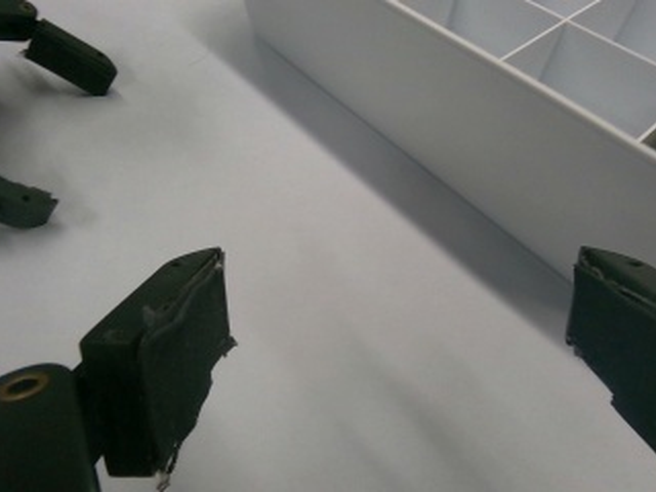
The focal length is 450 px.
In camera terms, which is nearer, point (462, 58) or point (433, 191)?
point (462, 58)

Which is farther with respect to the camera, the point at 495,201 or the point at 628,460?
the point at 495,201

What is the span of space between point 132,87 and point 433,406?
9.47 inches

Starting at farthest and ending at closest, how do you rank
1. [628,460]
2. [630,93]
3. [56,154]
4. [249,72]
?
1. [249,72]
2. [56,154]
3. [630,93]
4. [628,460]

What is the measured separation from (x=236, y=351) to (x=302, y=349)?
0.026 metres

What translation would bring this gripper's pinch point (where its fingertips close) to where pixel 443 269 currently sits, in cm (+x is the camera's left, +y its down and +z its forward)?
(-3.3, 0.4, 7.9)

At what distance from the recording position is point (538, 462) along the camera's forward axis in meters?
0.148

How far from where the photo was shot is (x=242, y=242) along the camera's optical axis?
0.205m

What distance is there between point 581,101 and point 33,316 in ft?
0.857

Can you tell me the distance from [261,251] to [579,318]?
141 mm

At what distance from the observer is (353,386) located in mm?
167

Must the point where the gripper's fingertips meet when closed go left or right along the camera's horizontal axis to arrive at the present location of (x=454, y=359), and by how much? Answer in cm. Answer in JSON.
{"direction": "right", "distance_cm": 3.2}

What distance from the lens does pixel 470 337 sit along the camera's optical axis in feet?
0.569

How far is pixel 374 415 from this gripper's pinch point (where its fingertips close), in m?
0.074

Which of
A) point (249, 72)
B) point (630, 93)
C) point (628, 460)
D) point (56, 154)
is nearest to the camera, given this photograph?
point (628, 460)

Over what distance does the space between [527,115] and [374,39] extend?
76 millimetres

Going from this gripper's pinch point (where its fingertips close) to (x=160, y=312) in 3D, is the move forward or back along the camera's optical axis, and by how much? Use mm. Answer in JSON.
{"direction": "back", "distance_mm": 40}

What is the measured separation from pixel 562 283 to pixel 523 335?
0.031 metres

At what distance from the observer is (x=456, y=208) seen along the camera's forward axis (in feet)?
0.681

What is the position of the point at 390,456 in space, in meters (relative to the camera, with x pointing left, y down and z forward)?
(-0.022, 0.073, 0.153)

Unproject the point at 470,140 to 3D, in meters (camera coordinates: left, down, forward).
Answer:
(-0.057, -0.042, 0.173)

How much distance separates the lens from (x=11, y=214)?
0.197 m

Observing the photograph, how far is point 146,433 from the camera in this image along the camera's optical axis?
6.8 centimetres

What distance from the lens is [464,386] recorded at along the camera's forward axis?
0.163 meters

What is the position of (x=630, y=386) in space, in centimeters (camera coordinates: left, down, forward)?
(-5.3, 2.4, 7.3)

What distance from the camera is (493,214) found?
0.191m

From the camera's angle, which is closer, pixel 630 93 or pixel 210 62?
pixel 630 93
